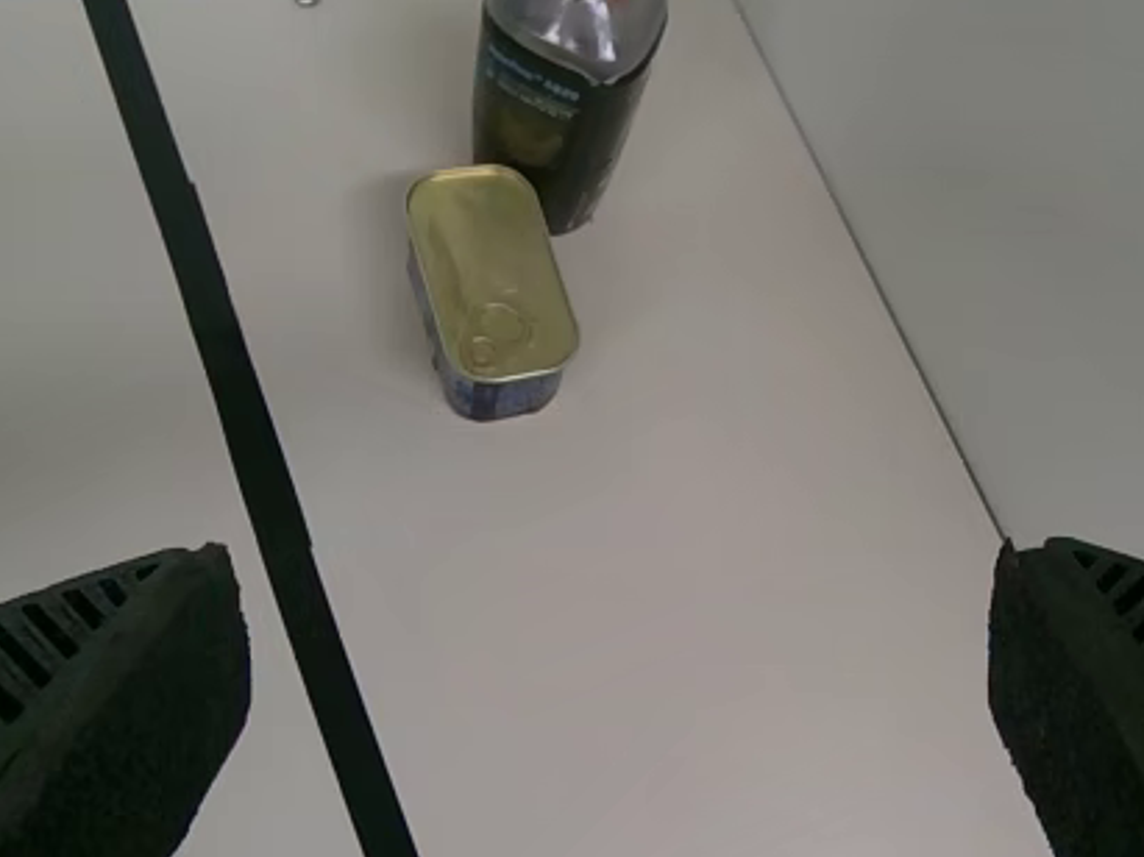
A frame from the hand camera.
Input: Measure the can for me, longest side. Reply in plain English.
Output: Best guess, 0.106 m.
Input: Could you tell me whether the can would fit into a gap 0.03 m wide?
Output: No
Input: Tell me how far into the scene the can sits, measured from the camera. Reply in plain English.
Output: Roughly 0.450 m from the viewpoint.
